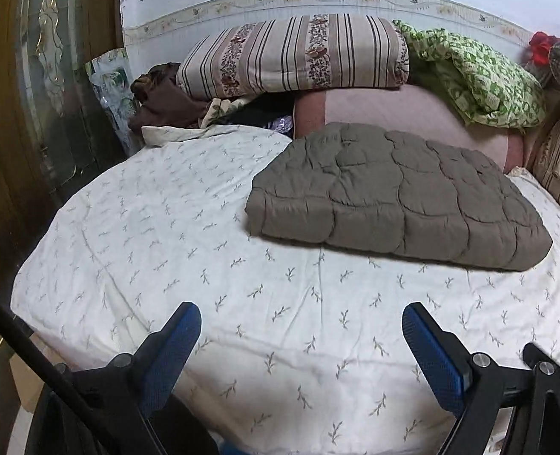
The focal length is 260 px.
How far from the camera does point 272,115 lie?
83.3 cm

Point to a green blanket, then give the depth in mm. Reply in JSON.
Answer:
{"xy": [474, 70], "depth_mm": 473}

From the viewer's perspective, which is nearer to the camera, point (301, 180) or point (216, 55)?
point (301, 180)

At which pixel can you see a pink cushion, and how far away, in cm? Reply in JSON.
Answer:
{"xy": [394, 113], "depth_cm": 67.3}

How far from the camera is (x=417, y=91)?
67.5 cm

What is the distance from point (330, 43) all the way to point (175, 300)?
0.77 meters

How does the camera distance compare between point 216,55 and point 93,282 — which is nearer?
point 93,282

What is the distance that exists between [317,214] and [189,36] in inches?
43.05

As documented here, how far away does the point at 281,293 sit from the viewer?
1.081ft

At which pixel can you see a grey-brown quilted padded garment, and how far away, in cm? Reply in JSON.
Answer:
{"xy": [397, 201], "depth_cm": 33.8}

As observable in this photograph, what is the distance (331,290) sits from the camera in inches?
12.89

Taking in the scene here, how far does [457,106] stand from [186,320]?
0.88m

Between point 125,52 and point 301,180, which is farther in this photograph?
point 125,52

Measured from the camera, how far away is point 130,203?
53.3cm

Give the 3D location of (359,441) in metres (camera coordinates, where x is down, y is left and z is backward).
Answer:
(0.208, -0.072, -0.182)

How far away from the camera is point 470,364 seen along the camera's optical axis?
5.8 cm

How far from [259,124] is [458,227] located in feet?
2.31

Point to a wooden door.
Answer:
[19,95]

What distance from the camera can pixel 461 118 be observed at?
24.23 inches

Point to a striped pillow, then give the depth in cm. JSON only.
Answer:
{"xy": [296, 57], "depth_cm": 66.3}

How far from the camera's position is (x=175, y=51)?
0.94 meters

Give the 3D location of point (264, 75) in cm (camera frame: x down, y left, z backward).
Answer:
(-46.6, 5.6, -71.2)
